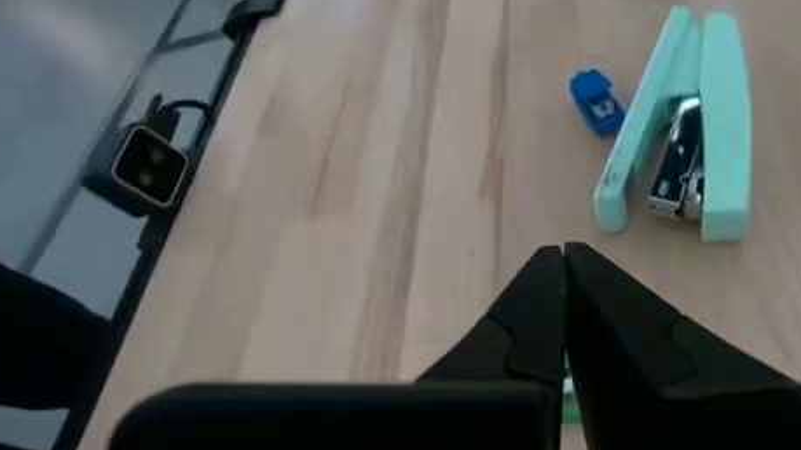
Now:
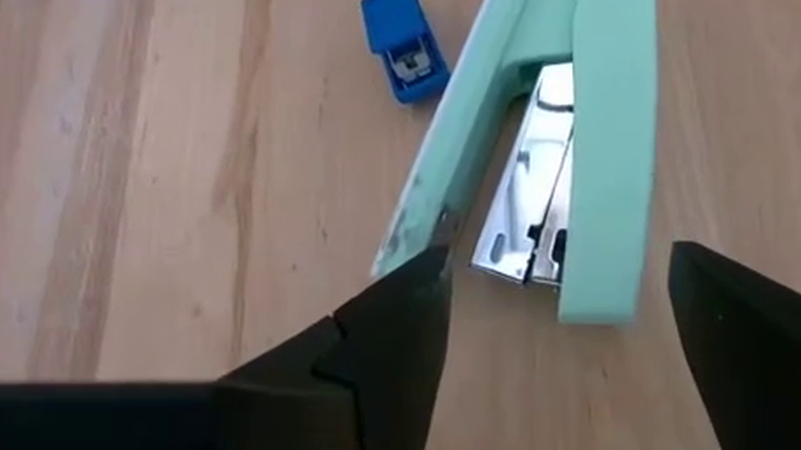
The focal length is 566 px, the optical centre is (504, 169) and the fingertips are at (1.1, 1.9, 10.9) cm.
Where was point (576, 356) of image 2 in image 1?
[714, 263]
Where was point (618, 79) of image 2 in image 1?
[727, 100]
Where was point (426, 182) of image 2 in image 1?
[623, 151]
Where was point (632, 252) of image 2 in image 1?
[745, 180]
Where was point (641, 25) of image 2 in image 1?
[738, 73]
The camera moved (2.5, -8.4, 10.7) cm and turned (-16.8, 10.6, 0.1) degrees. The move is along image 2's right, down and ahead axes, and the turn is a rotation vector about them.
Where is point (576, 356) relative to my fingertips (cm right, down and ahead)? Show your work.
Match in image 1: (714, 263)
Lens distortion: small
Corrected for the turn = (714, 263) rotated by (16.8, -10.6, -0.1) degrees = (600, 95)
Parallax in y = 95 - 356 = -261 px
Pixels from centre = 95 - 169 = -74 px
Depth = (focal length * move down - pixels from centre * move ahead) / parallax = (566 * (-8.4) - (-74) * 10.7) / (-261) = (-4754.4 - (-791.8)) / (-261) = -3962.6 / (-261) = 15.2 cm
Right of the camera = (x - centre x) * depth / focal length = (576 - 504) * 15.2 / 566 = 1.9 cm
Down from the camera = (y - centre y) * depth / focal length = (356 - 169) * 15.2 / 566 = 5.0 cm
Offset = (right, down, depth) - fingertips = (1.9, 5.0, 15.2) - (1.1, 1.9, 10.9) = (0.8, 3.1, 4.3) cm
Between the fingers? no
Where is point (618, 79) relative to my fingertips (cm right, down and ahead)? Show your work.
Match in image 1: (727, 100)
Lens distortion: small
Corrected for the turn = (727, 100) rotated by (16.8, -10.6, -0.1) degrees = (625, -72)
Parallax in y = -72 - 79 = -151 px
Pixels from centre = -72 - 169 = -241 px
Depth = (focal length * move down - pixels from centre * move ahead) / parallax = (566 * (-8.4) - (-241) * 10.7) / (-151) = (-4754.4 - (-2578.7)) / (-151) = -2175.7 / (-151) = 14.4 cm
Right of the camera = (x - centre x) * depth / focal length = (618 - 504) * 14.4 / 566 = 2.9 cm
Down from the camera = (y - centre y) * depth / focal length = (79 - 169) * 14.4 / 566 = -2.3 cm
Offset = (right, down, depth) - fingertips = (2.9, -2.3, 14.4) - (1.1, 1.9, 10.9) = (1.8, -4.2, 3.5) cm
Between the fingers? no
